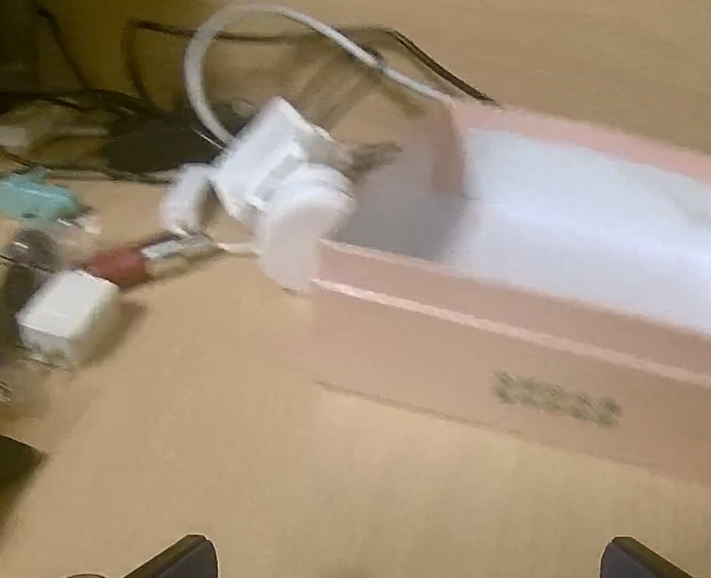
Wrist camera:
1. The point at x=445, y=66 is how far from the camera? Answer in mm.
430 mm
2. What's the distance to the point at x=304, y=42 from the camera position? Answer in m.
0.455 m
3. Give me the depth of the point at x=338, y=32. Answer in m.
0.431 m
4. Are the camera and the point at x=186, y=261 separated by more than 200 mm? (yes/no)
yes
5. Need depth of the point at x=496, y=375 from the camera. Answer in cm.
23.4 cm
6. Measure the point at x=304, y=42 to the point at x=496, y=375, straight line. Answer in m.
0.321 m
